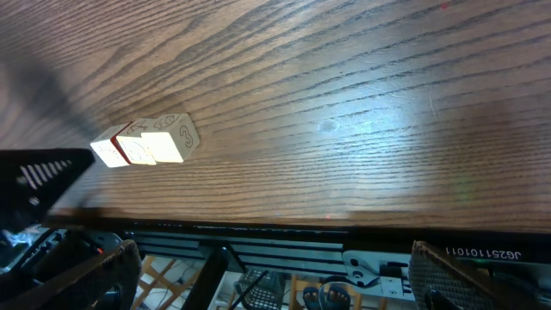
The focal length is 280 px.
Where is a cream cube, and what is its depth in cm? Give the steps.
Position in the image: (170, 137)
Edge pixels: (150, 150), (194, 126)
Apparent span = sqrt((194 - 150)**2 + (150 - 126)**2) = 50 px
Physical span ~ 4.0 cm
Distance = focal length * physical span / apparent span = 280 * 4.0 / 50 = 22.4 cm
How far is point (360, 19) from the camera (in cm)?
15.1
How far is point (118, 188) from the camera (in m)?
0.353
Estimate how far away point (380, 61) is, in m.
0.161
